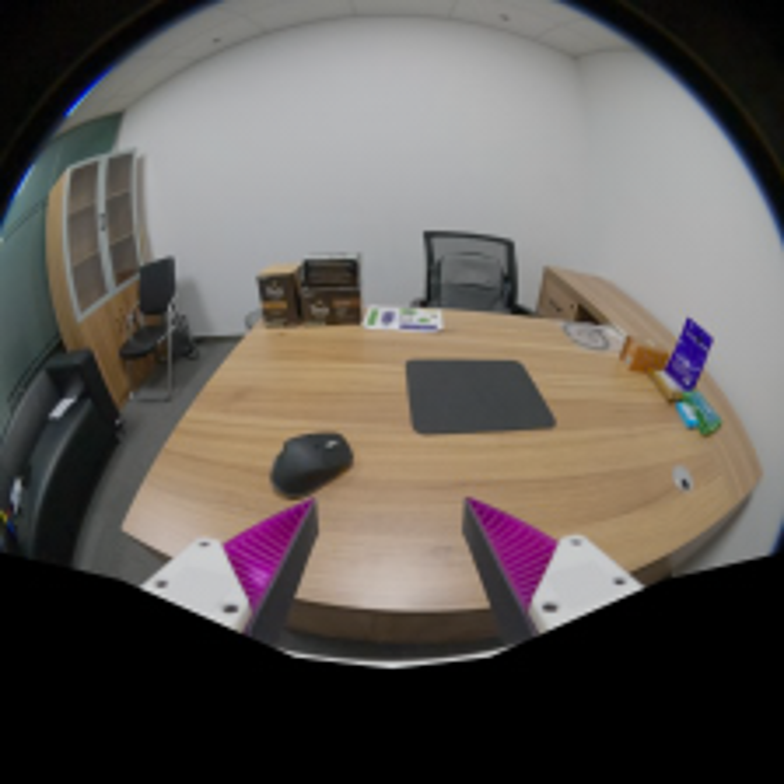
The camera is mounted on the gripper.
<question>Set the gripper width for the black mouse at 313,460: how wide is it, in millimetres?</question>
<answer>Roughly 68 millimeters</answer>
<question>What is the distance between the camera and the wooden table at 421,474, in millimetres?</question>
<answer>Roughly 406 millimeters</answer>
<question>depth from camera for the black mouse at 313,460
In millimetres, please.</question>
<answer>Roughly 371 millimeters</answer>
